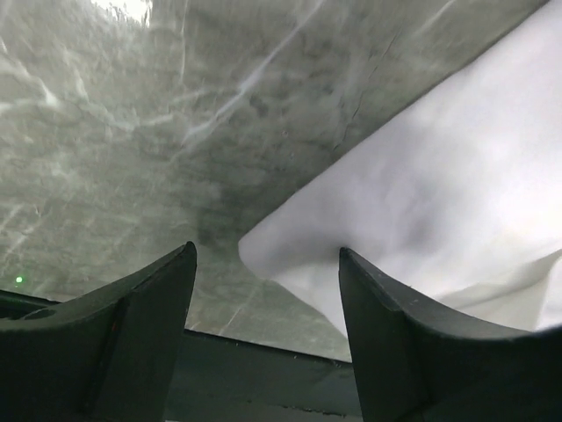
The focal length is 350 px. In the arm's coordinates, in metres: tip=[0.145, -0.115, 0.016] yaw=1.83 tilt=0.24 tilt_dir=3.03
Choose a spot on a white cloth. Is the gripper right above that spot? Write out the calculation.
White cloth: pixel (448, 198)
Where the gripper would land: (265, 239)
Error right in the image ≈ 0.079 m
Error up in the image ≈ 0.021 m
Image right, in the arm's axes = (cos(yaw), sin(yaw)) = (cos(1.83), sin(1.83)) = (-0.256, 0.967)
Image up, in the arm's axes = (-sin(yaw), cos(yaw)) = (-0.967, -0.256)
Move = error right * image right + error up * image up = 0.079 * (-0.256, 0.967) + 0.021 * (-0.967, -0.256) = (-0.041, 0.071) m
Target = tip + move = (0.145, -0.115) + (-0.041, 0.071) = (0.104, -0.044) m
Length of the move = sqrt((-0.041)^2 + 0.071^2) = 0.082 m
Lined up (within 0.02 m)? 0.082 >= 0.02, so no
